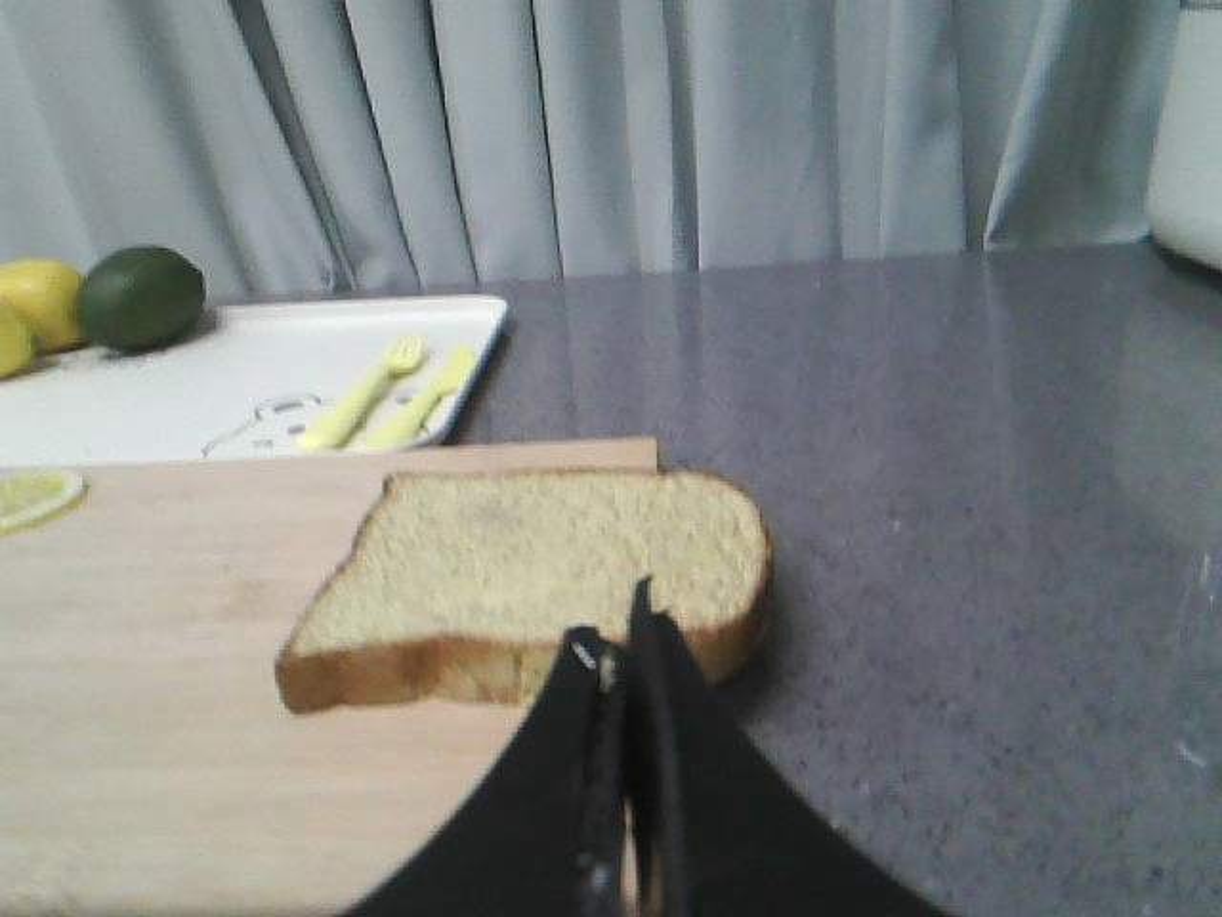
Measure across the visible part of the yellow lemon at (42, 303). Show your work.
Physical span ~ 6.3 cm
Opposite edges: (42, 258), (42, 348)
Span in pixels = 348 - 258 = 90 px
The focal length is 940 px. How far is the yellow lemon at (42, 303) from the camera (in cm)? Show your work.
Distance from the camera = focal length * physical span / span in pixels = 940 * 6.3 / 90 = 65.8 cm
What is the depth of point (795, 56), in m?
0.70
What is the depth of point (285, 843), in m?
0.23
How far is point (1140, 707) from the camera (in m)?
0.27
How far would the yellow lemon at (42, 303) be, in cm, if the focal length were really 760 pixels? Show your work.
Distance from the camera = focal length * physical span / span in pixels = 760 * 6.3 / 90 = 53.2 cm
